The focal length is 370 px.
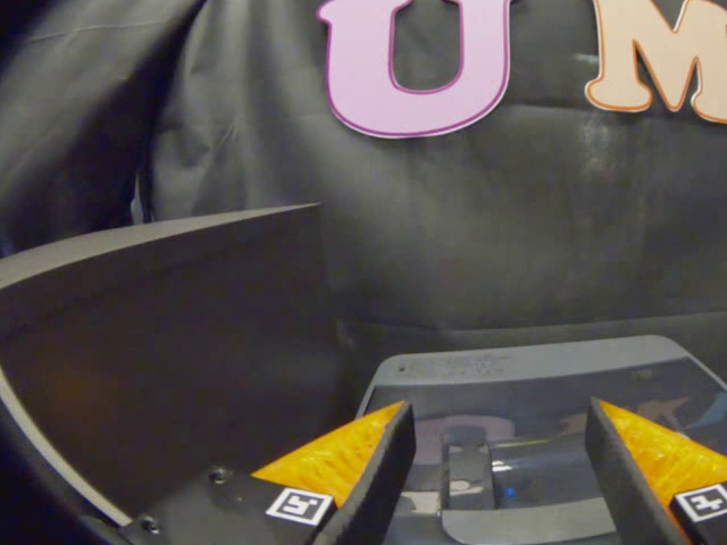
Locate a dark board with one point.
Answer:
[170,332]

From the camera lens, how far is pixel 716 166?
31.3cm

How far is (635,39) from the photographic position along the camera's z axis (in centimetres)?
29.5

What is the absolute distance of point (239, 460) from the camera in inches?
6.90

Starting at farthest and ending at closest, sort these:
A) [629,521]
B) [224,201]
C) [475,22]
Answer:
[224,201], [475,22], [629,521]

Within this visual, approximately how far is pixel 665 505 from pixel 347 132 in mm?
483

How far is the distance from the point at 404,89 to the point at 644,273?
0.42 m

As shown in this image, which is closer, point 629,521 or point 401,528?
point 629,521

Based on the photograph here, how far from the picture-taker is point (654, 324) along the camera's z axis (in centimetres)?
40.1

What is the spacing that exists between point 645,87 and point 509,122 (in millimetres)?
196

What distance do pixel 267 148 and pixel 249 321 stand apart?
34.2 cm

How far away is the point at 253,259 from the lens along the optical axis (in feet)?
0.74

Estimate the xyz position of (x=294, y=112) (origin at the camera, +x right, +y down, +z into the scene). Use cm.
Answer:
(-11.0, -23.4, 45.4)

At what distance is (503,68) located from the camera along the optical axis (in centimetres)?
36.5

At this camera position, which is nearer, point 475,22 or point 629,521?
point 629,521

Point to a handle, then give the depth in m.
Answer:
[468,468], 0.258 m

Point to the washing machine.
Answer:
(523, 525)

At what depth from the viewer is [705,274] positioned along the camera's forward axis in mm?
357

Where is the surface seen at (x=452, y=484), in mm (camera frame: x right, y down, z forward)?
(52, 193, 247)

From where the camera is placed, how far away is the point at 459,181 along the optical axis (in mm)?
419
